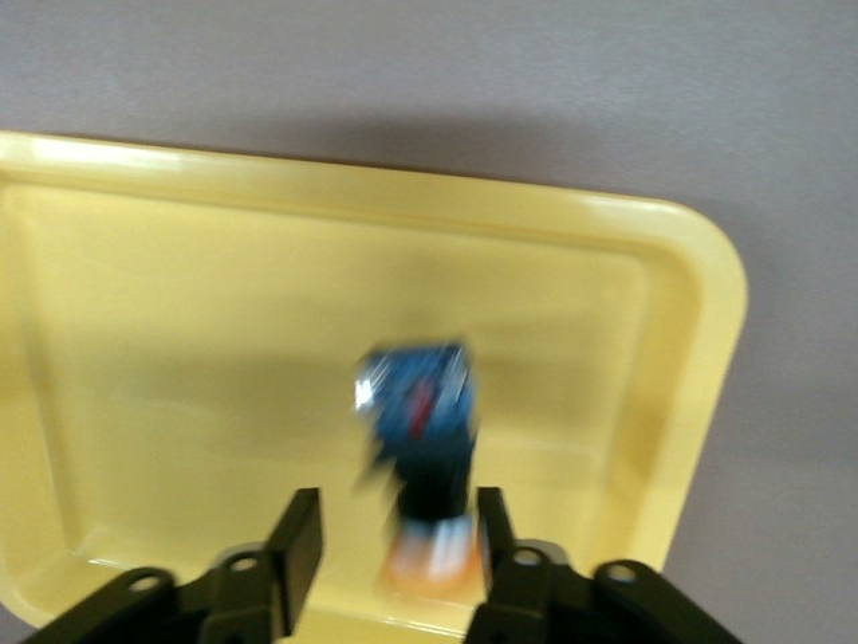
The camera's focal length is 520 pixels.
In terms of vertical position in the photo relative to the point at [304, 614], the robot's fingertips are further up.
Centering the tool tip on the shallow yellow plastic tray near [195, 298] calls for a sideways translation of 9.6 cm left.
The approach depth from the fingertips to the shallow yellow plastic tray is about 7.9 cm.
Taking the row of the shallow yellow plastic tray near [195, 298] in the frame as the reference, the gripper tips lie below it.
